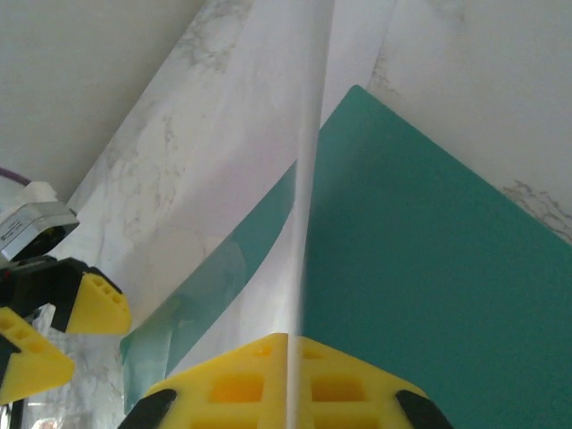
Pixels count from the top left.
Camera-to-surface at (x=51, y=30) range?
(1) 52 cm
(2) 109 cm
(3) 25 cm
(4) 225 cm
(1)
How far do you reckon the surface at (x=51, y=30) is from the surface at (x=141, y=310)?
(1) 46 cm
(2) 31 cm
(1)
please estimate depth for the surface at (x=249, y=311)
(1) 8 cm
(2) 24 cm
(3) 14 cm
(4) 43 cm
(2)
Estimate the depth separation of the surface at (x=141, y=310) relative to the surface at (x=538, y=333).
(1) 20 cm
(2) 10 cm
(1)
